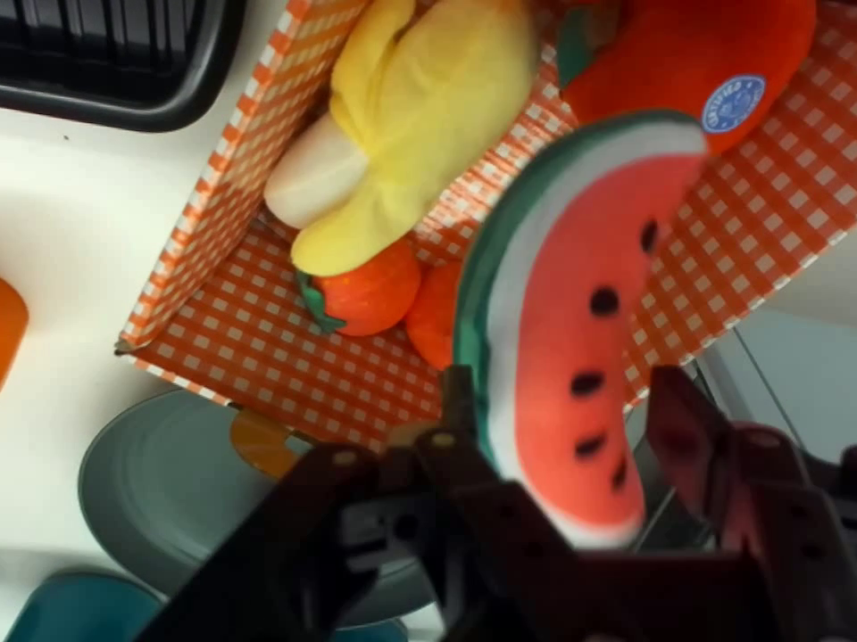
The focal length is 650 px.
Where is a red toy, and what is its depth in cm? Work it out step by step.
Location: (694, 53)
Edge pixels: (575, 77), (792, 77)
Size in the image = 792 - 575 = 217 px
Real size ≈ 6.7 cm
Distance = focal length * real size / size in the image = 650 * 6.7 / 217 = 20.1 cm
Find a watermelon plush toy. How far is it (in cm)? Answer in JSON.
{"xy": [579, 329], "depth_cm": 16.3}
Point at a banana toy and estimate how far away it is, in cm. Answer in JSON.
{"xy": [436, 116], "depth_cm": 23.1}
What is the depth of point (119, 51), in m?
0.276
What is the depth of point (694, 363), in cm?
28.5
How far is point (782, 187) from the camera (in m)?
0.228
